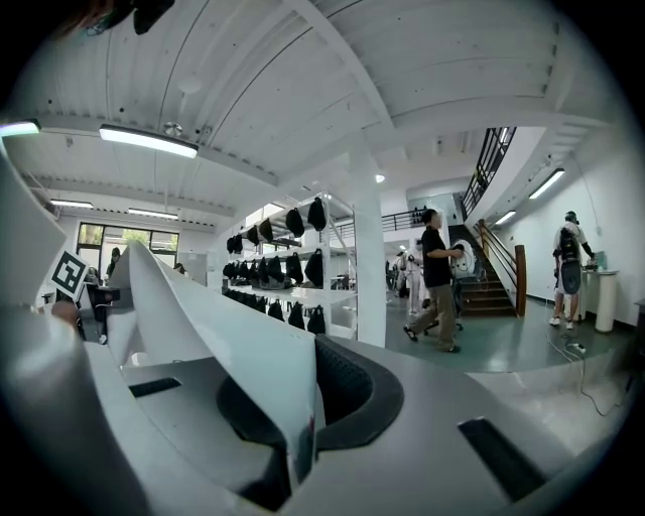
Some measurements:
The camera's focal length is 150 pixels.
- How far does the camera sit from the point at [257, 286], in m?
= 1.98
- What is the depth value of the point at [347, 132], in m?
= 1.49
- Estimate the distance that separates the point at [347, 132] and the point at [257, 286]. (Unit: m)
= 2.27
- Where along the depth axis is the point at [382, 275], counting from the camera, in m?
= 1.36
